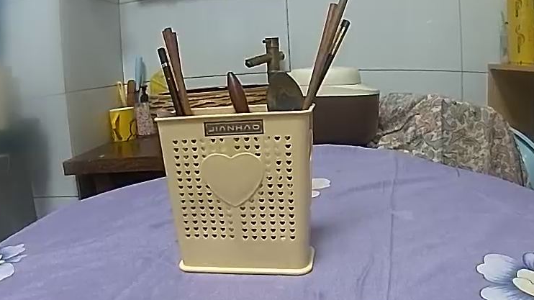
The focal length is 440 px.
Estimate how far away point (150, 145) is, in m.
1.209
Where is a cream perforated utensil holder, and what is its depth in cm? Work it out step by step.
Pixel: (241, 197)
Opposite edges: (169, 192), (311, 191)
Apparent size = √((311 − 169)² + (192 − 191)²) = 142 px
Real size ≈ 13.2 cm
Distance = focal length × real size / apparent size = 440 × 13.2 / 142 = 40.9 cm
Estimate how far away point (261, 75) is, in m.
1.431
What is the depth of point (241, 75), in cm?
144.9
